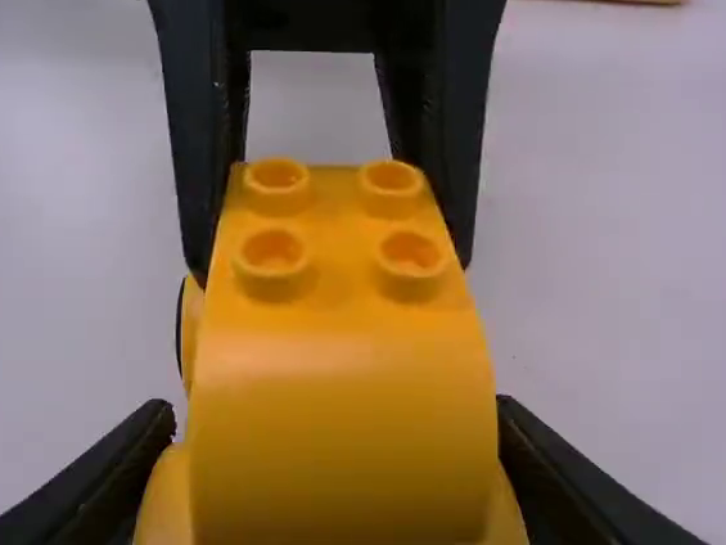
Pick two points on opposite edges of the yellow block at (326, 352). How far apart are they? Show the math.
Real span ≈ 3.3 cm
Edges: (197, 352), (486, 352)
Span in the image = 486 - 197 = 289 px
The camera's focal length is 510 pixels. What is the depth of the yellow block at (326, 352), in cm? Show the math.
Distance = focal length × real span / span in the image = 510 × 3.3 / 289 = 5.8 cm
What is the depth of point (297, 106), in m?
0.224
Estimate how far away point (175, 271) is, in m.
0.149
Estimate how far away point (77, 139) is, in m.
0.198
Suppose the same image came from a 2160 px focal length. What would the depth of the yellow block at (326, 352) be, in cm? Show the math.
Distance = focal length × real span / span in the image = 2160 × 3.3 / 289 = 24.7 cm
